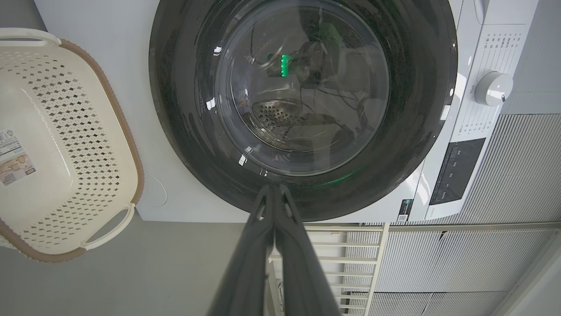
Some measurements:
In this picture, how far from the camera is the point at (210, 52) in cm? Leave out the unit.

32.8

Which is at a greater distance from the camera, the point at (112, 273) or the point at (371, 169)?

point at (112, 273)

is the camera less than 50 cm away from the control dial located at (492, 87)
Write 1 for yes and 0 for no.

1

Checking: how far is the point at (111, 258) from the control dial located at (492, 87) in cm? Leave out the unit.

80.3

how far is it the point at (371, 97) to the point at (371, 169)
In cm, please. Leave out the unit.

12.1

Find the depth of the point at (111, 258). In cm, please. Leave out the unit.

46.6

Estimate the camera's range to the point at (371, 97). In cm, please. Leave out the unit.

34.9

